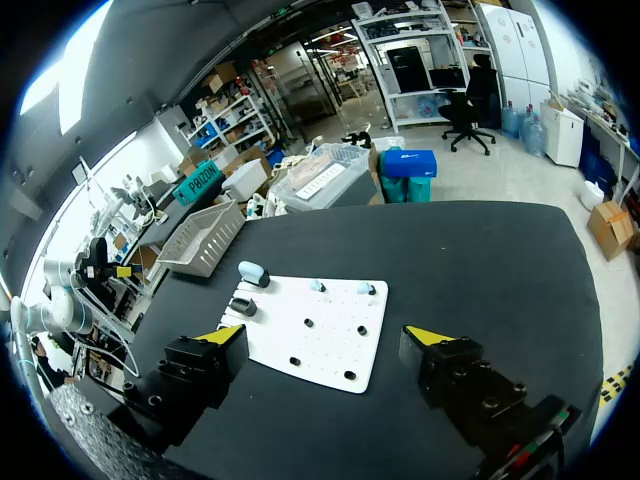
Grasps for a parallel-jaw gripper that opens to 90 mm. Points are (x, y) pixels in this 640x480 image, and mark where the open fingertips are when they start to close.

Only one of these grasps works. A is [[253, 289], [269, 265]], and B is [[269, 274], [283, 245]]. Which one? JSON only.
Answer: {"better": "A", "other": "finger_hits_object"}

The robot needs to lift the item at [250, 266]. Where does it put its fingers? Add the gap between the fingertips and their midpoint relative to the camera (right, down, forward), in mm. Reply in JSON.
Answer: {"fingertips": [[252, 295], [261, 261]], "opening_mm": 75, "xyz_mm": [-123, 48, 371]}

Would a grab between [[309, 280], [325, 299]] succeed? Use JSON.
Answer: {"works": true}

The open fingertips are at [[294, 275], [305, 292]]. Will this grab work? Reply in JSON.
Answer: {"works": false, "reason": "misses"}

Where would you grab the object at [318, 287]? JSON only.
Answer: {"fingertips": [[313, 297], [324, 278]]}

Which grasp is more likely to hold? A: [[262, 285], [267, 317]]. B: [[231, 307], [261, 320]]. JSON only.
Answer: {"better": "B", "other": "slips"}

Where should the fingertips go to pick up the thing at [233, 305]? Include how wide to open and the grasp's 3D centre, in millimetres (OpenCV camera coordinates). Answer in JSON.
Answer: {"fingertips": [[246, 294], [248, 326]], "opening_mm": 72, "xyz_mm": [-138, 105, 350]}

